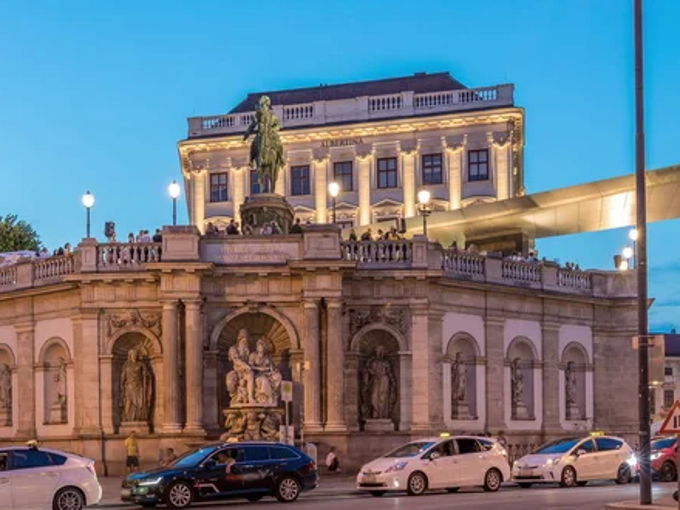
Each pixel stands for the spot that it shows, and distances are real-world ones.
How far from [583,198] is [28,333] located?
79.4 ft

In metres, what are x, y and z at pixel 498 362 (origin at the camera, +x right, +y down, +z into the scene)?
(5.71, 3.88, 48.28)

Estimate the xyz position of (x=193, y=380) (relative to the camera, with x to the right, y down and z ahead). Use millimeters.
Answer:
(-4688, 4044, 42652)

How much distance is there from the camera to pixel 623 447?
39.1 metres

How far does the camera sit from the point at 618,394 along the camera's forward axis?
175ft

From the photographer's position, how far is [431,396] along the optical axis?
4504 cm

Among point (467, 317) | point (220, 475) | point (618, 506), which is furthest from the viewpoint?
point (467, 317)

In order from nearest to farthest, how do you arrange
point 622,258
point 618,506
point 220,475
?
point 618,506
point 220,475
point 622,258

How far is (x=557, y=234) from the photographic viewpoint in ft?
207

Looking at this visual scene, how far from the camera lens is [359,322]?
4454 centimetres

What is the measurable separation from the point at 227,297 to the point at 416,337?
648cm

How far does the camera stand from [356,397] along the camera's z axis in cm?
4447

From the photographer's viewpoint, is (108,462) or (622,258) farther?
(622,258)

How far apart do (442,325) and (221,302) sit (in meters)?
7.78

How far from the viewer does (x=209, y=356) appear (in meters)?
43.5

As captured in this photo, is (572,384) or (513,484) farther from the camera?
(572,384)

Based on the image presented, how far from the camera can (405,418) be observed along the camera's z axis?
44671 millimetres

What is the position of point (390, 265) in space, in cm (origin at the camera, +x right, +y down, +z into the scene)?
(168, 34, 4479)

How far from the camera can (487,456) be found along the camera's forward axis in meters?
34.9

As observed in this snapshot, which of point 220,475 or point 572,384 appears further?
point 572,384

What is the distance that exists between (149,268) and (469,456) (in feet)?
44.1

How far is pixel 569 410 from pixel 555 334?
3.12 metres

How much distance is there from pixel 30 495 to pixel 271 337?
730 inches
